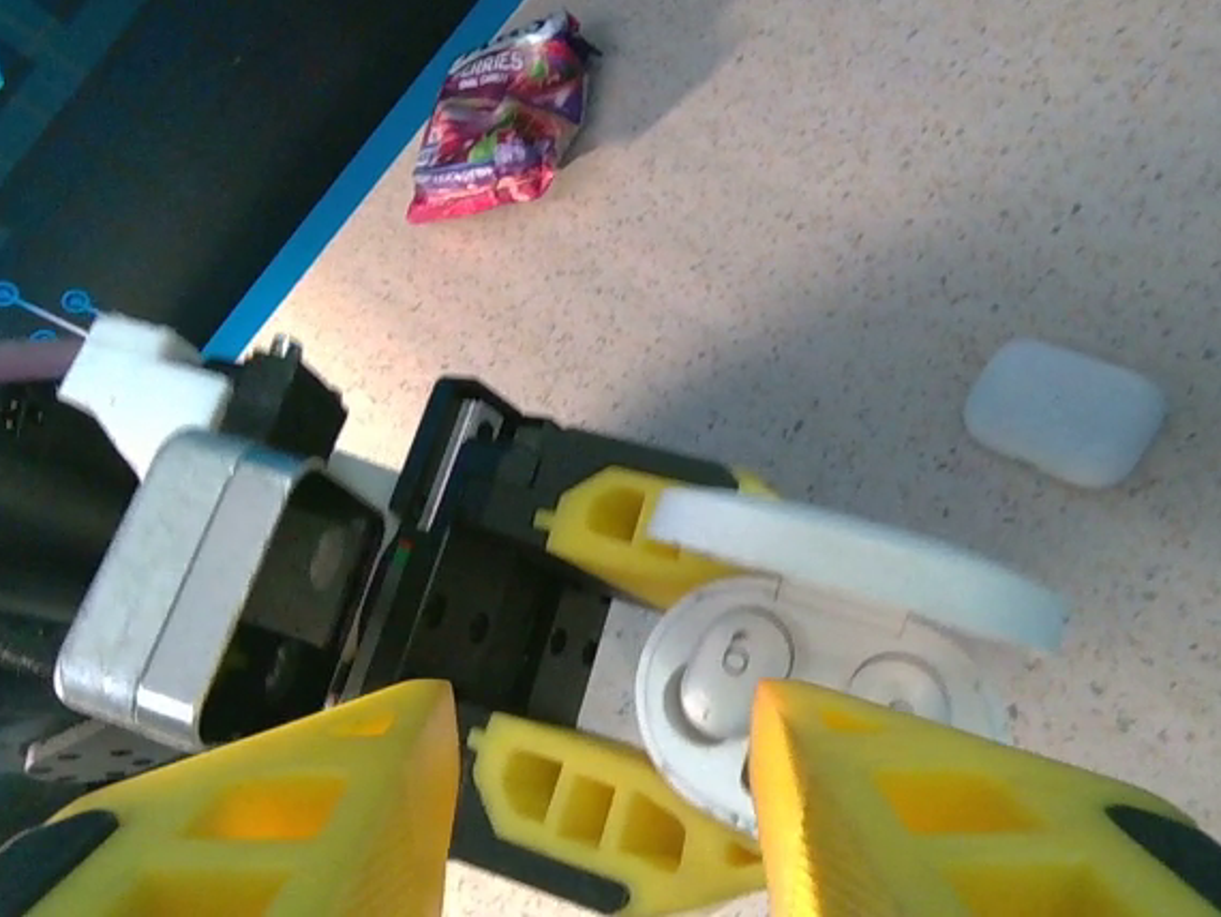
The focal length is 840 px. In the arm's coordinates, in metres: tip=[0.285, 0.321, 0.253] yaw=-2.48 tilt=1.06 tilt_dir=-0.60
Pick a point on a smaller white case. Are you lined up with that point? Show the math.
Smaller white case: at (1074, 414)
Going straight down, the gripper lands at: (953, 834)
Error right in the image ≈ 0.070 m
Error up in the image ≈ 0.128 m
Image right, in the arm's axes = (cos(yaw), sin(yaw)) = (cos(-2.48), sin(-2.48)) = (-0.789, -0.614)
Image up, in the arm's axes = (-sin(yaw), cos(yaw)) = (0.614, -0.789)
Move = error right × image right + error up × image up = 0.070 × (-0.789, -0.614) + 0.128 × (0.614, -0.789) = (0.023, -0.144) m
Target = tip + move = (0.285, 0.321) + (0.023, -0.144) = (0.308, 0.177) m
Length of the move = √(0.023² + (-0.144)²) = 0.146 m
Lined up (within 0.02 m)? 0.146 ≥ 0.02, so no
